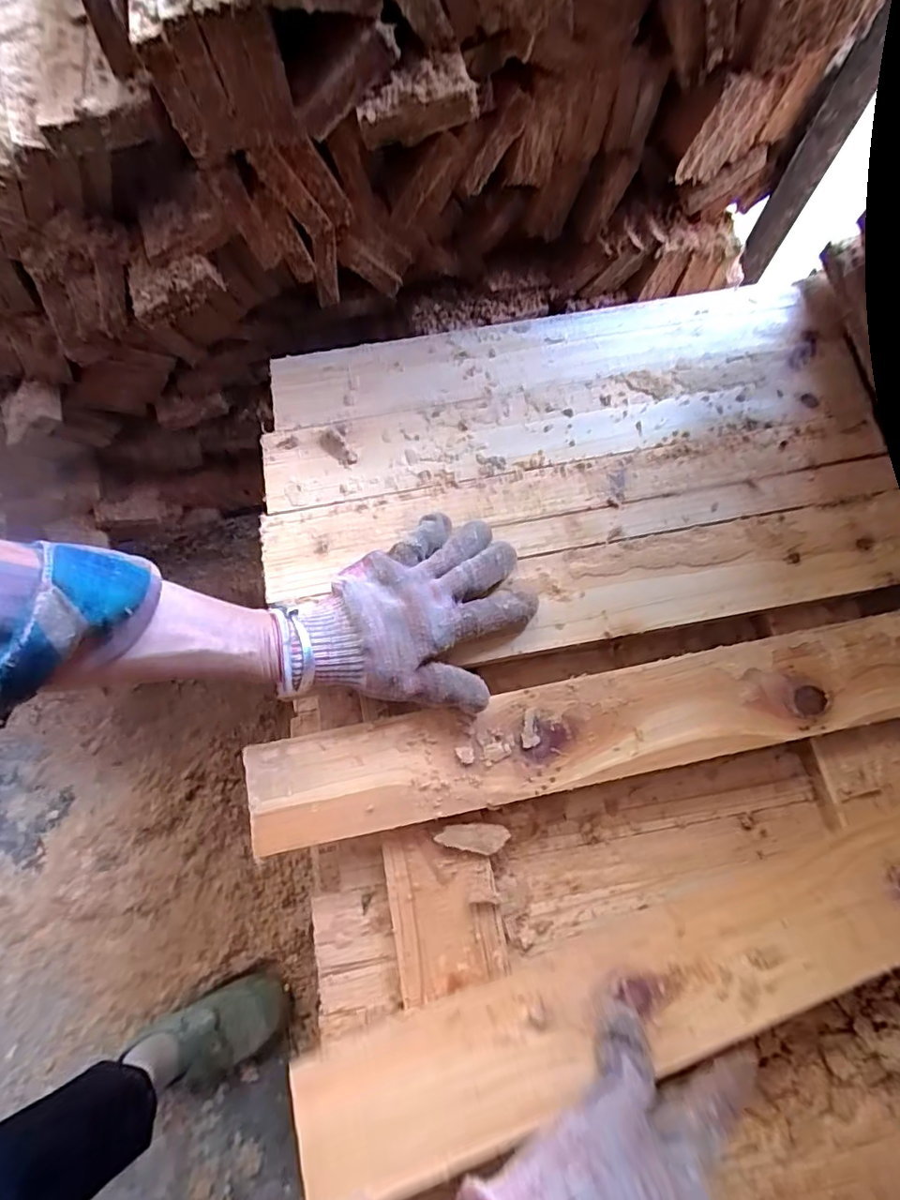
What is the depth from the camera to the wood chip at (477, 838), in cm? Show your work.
Edge pixels: (434, 834), (505, 846)
Real span across the view ≈ 4.9 cm
Apparent span = √((505 − 434)² + (846 − 834)²) = 72 px
Focal length ≈ 560 px
Distance = focal length × real span / apparent span = 560 × 4.9 / 72 = 38.1 cm
